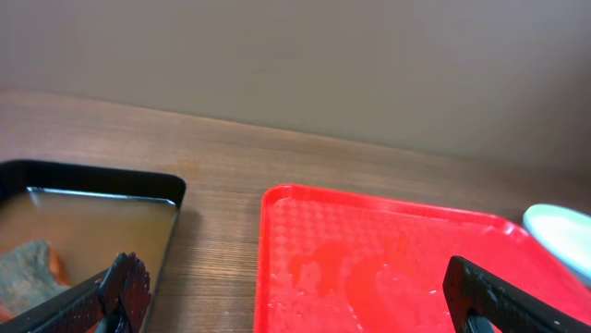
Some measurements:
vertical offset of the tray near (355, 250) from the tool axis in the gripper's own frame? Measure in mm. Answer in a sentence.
Move 176 millimeters down.
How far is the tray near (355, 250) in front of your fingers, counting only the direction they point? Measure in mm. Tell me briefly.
209 millimeters from the fingertips.
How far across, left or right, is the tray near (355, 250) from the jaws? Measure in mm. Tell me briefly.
72 millimeters to the right, more or less.
